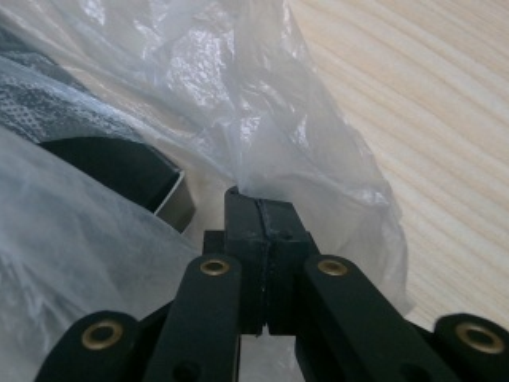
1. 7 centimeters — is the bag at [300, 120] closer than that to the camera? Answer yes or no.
No
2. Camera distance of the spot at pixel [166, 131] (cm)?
12.5 centimeters
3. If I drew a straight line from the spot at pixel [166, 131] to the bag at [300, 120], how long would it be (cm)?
5.0 centimeters
